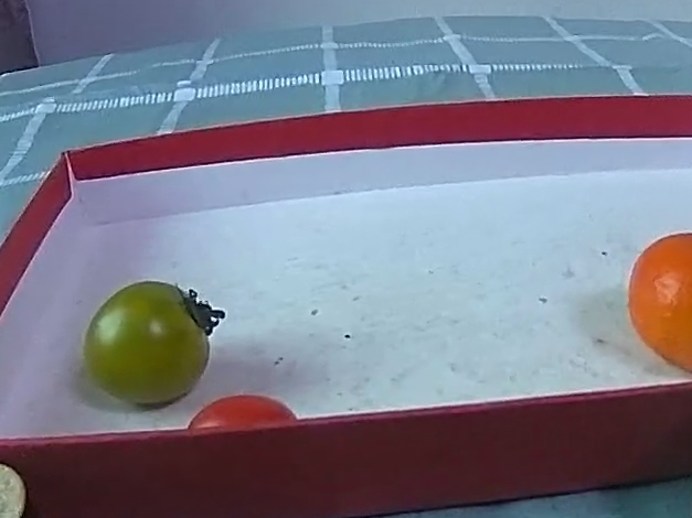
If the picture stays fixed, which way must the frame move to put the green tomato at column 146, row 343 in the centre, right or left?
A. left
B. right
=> A.
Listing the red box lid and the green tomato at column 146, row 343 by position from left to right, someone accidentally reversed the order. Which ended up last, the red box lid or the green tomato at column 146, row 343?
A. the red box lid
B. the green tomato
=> B.
